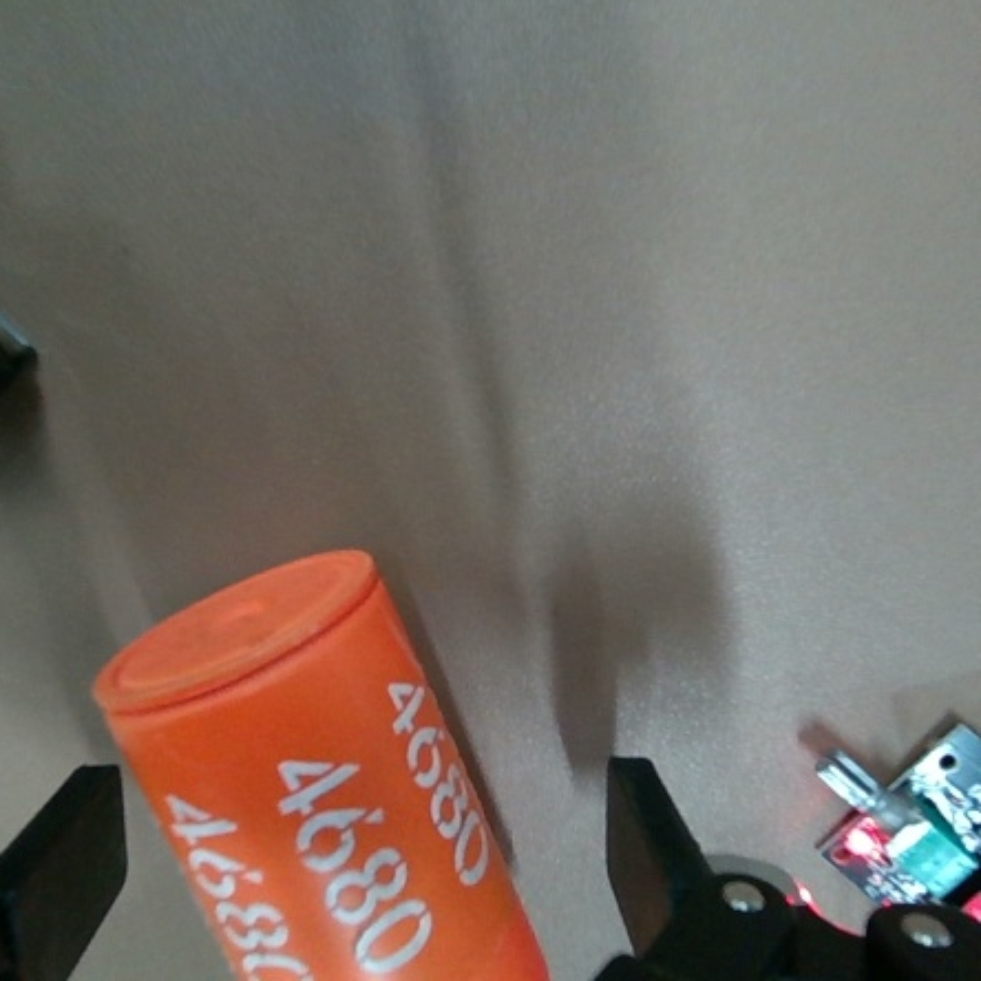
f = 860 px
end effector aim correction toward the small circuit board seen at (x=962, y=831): 4.2 inches right, then 0.1 inches down.
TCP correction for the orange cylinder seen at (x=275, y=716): 0.4 inches left, then 1.3 inches up.
